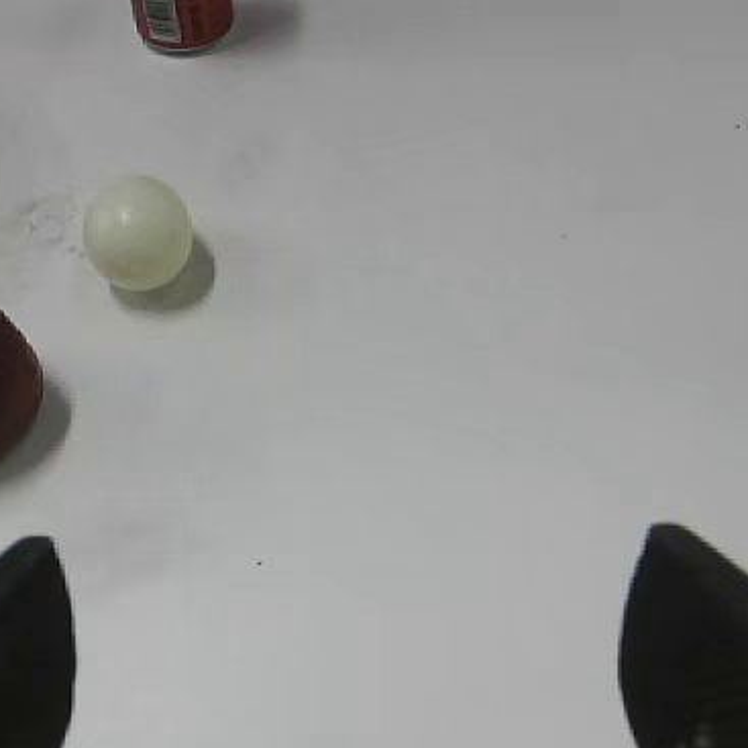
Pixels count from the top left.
Exceeds 20 mm in width: the egg? (Y/N)
Answer:
Y
